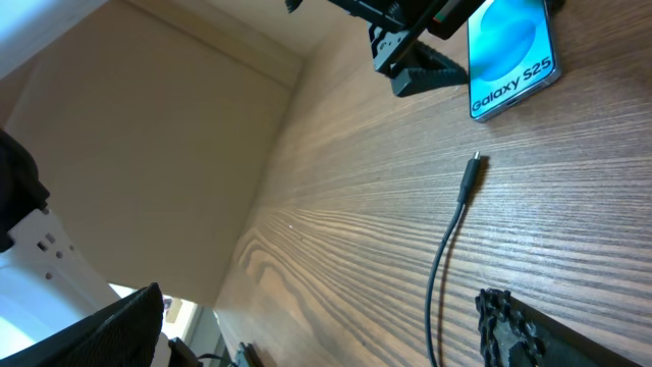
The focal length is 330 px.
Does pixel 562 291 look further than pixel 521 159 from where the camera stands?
No

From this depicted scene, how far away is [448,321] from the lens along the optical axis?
0.730 feet

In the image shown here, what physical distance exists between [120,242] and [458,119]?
825 millimetres

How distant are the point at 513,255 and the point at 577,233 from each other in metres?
0.037

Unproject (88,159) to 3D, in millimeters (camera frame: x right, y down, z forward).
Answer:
(-567, -56, 791)

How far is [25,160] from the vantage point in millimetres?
261

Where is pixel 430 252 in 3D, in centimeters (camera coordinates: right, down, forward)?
(8.5, 5.5, 26.1)

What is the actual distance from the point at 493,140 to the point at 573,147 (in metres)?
0.058

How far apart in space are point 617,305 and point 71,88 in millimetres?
1025

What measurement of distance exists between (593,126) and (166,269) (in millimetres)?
893

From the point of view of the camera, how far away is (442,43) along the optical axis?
35.6cm

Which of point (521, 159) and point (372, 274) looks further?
point (372, 274)

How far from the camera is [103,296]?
0.951 ft

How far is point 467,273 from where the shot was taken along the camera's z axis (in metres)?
0.224

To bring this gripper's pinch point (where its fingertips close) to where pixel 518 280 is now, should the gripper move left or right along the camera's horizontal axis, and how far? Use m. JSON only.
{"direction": "right", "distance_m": 0.114}

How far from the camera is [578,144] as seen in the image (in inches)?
7.45

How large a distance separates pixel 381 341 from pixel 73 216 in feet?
2.653

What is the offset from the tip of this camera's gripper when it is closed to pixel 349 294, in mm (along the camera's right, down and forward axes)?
(28, 79, 242)

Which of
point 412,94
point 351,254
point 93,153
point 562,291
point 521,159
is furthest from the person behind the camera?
point 93,153

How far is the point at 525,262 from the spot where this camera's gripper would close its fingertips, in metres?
0.154

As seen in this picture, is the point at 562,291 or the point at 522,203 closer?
the point at 562,291

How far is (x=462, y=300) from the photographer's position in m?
0.220

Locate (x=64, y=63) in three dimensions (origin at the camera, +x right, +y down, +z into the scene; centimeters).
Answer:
(-62.7, -29.0, 79.5)

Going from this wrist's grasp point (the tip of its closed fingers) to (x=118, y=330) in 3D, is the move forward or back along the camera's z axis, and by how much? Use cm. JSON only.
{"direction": "back", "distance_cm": 2.0}

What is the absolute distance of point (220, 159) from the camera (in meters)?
0.911

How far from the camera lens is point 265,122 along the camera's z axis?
96.6 centimetres

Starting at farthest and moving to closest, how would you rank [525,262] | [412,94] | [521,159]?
[412,94]
[521,159]
[525,262]
